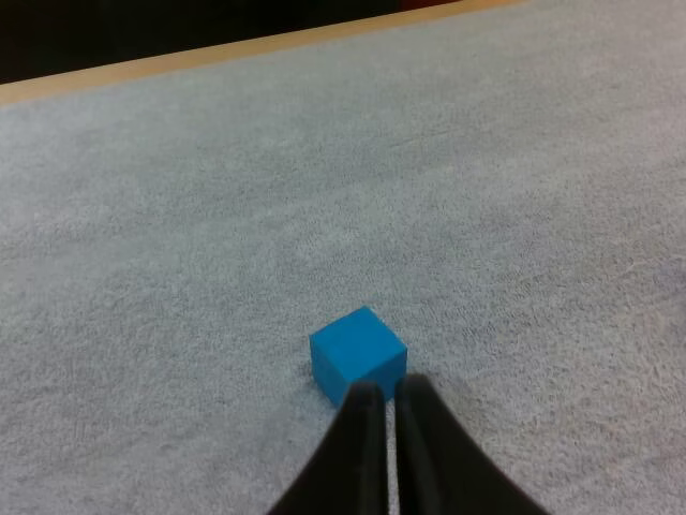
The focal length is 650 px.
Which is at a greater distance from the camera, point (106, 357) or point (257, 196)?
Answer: Point (257, 196)
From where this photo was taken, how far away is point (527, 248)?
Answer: 29.5 cm
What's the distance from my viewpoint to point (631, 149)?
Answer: 35.1 cm
